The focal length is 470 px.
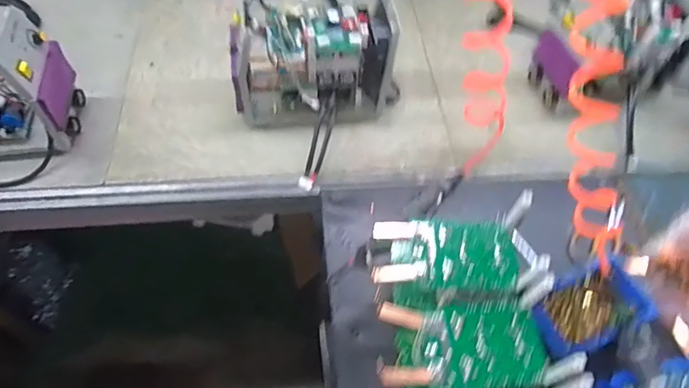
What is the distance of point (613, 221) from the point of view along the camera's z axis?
892mm

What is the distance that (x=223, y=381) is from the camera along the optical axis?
1.595 meters

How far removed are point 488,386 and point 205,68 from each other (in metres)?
0.870

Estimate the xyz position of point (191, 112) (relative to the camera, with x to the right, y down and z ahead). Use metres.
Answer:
(-0.318, -0.172, 0.981)

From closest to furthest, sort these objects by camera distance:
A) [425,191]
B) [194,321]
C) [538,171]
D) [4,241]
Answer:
[425,191]
[538,171]
[4,241]
[194,321]

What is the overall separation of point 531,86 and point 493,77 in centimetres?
32.4

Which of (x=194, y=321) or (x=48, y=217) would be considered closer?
(x=48, y=217)

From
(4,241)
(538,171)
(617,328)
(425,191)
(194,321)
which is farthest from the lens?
(194,321)

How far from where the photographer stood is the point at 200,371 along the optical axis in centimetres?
159.7

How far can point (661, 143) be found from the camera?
3.400ft

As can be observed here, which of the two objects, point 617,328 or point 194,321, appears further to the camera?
point 194,321

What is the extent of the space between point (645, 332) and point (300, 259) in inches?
36.12

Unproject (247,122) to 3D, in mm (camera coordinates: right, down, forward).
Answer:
(-200, -150, 968)

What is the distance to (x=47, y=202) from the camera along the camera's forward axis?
88.4cm

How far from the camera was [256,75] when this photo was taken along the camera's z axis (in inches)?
39.95

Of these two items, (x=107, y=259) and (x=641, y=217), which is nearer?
(x=641, y=217)

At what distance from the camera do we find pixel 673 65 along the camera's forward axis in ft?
3.276

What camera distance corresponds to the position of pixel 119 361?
154.7cm

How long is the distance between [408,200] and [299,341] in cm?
93.1

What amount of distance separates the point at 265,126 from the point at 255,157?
0.227ft

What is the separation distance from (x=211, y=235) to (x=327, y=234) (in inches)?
34.43

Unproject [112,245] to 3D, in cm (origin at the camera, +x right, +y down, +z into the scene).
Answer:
(-71.8, 15.5, 149.9)

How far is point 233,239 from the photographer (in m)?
1.648
